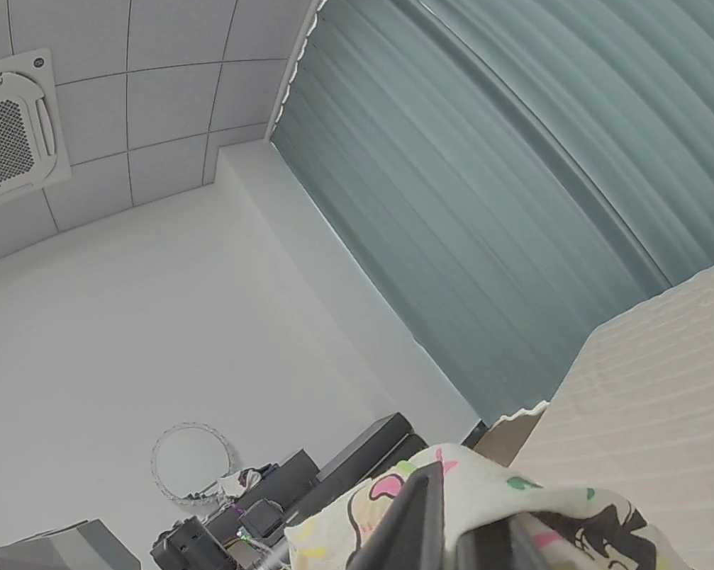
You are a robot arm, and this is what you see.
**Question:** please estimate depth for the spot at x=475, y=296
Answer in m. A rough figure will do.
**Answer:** about 2.1 meters

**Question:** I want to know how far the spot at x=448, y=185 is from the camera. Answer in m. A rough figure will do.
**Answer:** about 1.9 meters

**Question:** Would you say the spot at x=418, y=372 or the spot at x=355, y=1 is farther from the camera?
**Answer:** the spot at x=418, y=372

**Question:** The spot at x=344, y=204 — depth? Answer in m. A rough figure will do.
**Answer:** about 2.6 meters

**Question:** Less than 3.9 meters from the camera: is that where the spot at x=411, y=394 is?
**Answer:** yes

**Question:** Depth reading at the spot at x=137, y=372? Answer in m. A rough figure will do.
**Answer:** about 2.2 meters

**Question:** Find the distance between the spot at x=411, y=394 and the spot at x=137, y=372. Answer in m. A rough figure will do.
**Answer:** about 1.8 meters

